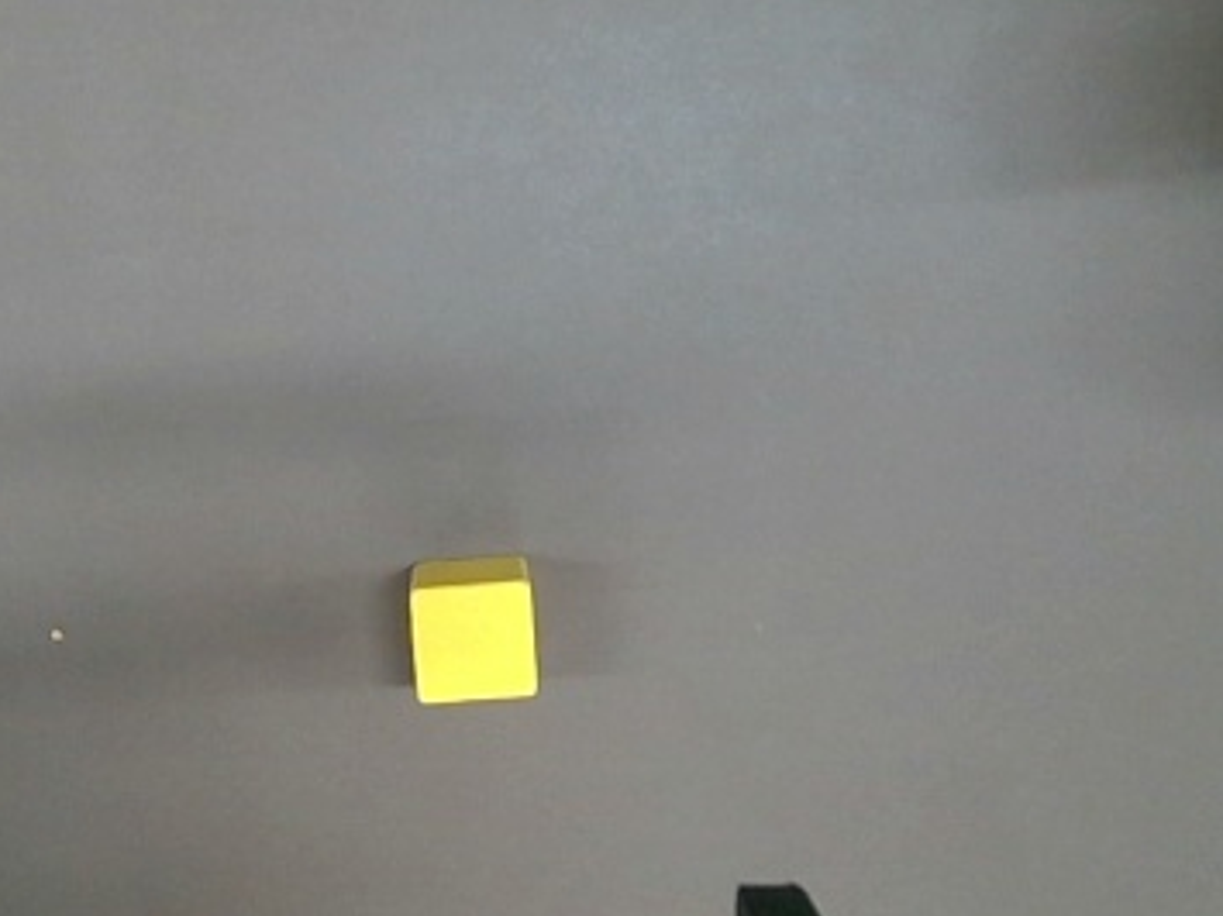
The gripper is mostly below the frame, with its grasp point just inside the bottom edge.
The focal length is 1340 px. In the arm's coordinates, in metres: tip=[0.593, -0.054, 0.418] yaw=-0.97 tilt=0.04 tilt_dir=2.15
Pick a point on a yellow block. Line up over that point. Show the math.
Yellow block: pixel (473, 631)
Going straight down, the gripper lands at: (436, 455)
Error right in the picture ≈ 0.015 m
Error up in the picture ≈ -0.068 m
Picture right, in the arm's axes = (cos(yaw), sin(yaw)) = (cos(-0.97), sin(-0.97)) = (0.565, -0.825)
Picture up, in the arm's axes = (-sin(yaw), cos(yaw)) = (0.825, 0.565)
Move = error right · picture right + error up · picture up = 0.015 · (0.565, -0.825) + (-0.068) · (0.825, 0.565) = (-0.048, -0.051) m
Target = tip + move = (0.593, -0.054) + (-0.048, -0.051) = (0.545, -0.105) m
Distance to move = √((-0.048)² + (-0.051)²) = 0.070 m
Lined up already (within 0.02 m)? 0.070 ≥ 0.02, so no
